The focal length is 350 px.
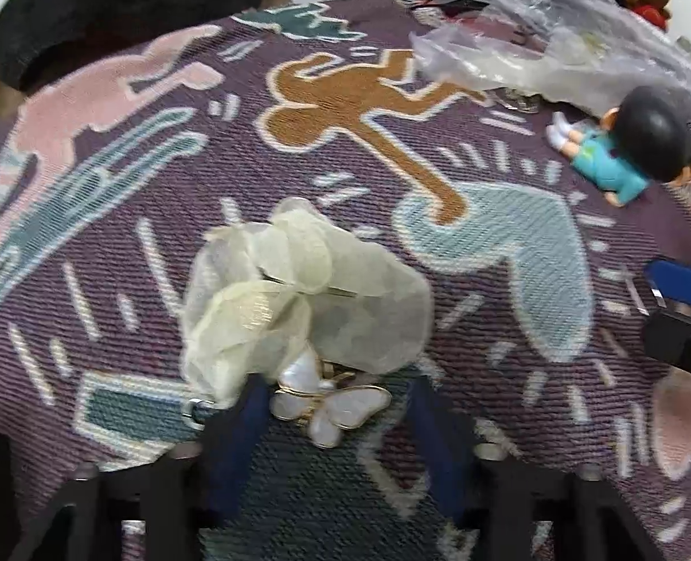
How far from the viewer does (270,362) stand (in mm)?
124

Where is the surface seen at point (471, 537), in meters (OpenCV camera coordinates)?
(0.047, 0.093, 0.098)

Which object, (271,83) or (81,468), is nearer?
(81,468)

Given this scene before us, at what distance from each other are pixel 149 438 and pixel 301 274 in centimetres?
8.7

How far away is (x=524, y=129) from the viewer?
0.218m

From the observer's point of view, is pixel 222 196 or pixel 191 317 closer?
pixel 191 317

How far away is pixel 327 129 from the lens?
0.197m

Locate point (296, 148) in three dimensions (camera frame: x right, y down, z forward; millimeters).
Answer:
(-27, -74, 187)

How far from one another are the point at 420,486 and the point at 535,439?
52 mm

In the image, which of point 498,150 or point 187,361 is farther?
point 498,150

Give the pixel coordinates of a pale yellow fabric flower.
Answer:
(299,306)

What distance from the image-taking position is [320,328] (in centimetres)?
13.4

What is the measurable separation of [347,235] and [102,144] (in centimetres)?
19.6

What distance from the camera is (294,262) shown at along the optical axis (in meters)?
0.127

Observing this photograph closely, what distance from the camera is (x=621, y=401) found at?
4.83 inches

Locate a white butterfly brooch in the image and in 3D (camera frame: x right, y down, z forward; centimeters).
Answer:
[331, 410], at (-0.5, 4.5, 11.8)

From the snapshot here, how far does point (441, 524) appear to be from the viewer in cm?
10.1

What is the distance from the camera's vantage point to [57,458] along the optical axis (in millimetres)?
97

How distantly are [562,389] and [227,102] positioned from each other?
0.842 ft
